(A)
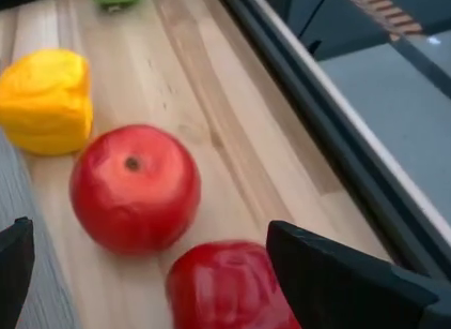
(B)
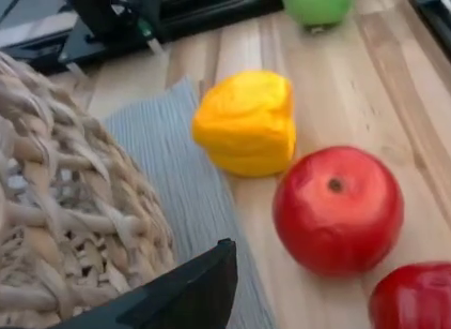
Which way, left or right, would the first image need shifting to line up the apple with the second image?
right
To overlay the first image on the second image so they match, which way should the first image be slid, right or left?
right
